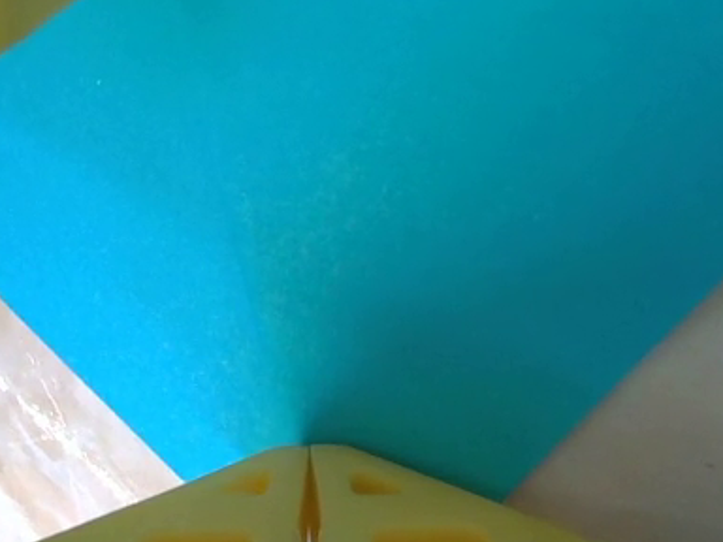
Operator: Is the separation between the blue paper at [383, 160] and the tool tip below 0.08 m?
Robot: Yes
